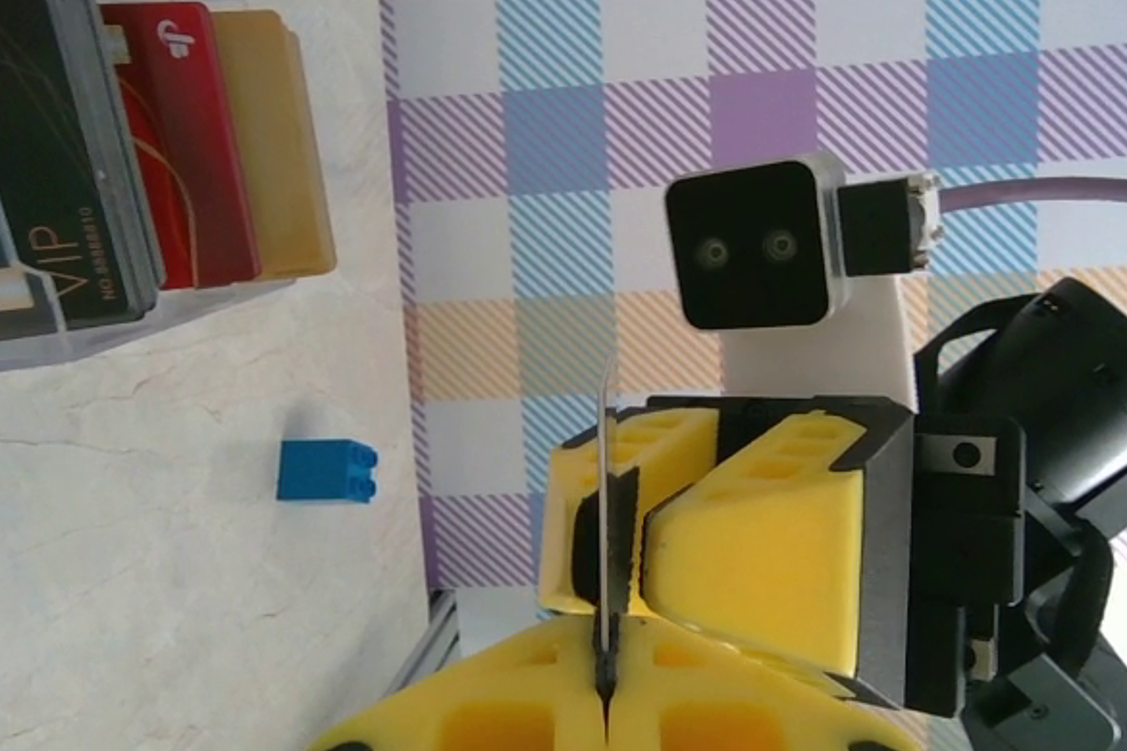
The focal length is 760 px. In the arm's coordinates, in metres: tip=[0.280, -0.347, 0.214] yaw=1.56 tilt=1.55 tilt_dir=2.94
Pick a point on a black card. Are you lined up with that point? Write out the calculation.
Black card: at (74, 162)
Where the gripper would land, going straight down: left of the image
Gap right in the image ~ -0.024 m (measured parallel to the ground, though from here the point appears right of the landing spot)
Gap up in the image ~ 0.136 m
Image right, in the arm's axes = (cos(yaw), sin(yaw)) = (cos(1.56), sin(1.56)) = (0.011, 1.000)
Image up, in the arm's axes = (-sin(yaw), cos(yaw)) = (-1.000, 0.011)
Move = gap right * image right + gap up * image up = -0.024 * (0.011, 1.000) + 0.136 * (-1.000, 0.011) = (-0.136, -0.023) m
Target = tip + move = (0.280, -0.347) + (-0.136, -0.023) = (0.144, -0.370) m
Distance to move = sqrt((-0.136)**2 + (-0.023)**2) = 0.138 m
Lined up (within 0.02 m)? 0.138 >= 0.02, so no
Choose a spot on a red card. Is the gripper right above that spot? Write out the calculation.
Red card: at (180, 141)
Where the gripper would land, going straight down: left of the image
Gap right in the image ~ -0.014 m (measured parallel to the ground, though from here the point appears right of the landing spot)
Gap up in the image ~ 0.180 m
Image right, in the arm's axes = (cos(yaw), sin(yaw)) = (cos(1.56), sin(1.56)) = (0.011, 1.000)
Image up, in the arm's axes = (-sin(yaw), cos(yaw)) = (-1.000, 0.011)
Move = gap right * image right + gap up * image up = -0.014 * (0.011, 1.000) + 0.180 * (-1.000, 0.011) = (-0.180, -0.012) m
Target = tip + move = (0.280, -0.347) + (-0.180, -0.012) = (0.100, -0.359) m
Distance to move = sqrt((-0.180)**2 + (-0.012)**2) = 0.180 m
Lined up (within 0.02 m)? 0.180 >= 0.02, so no
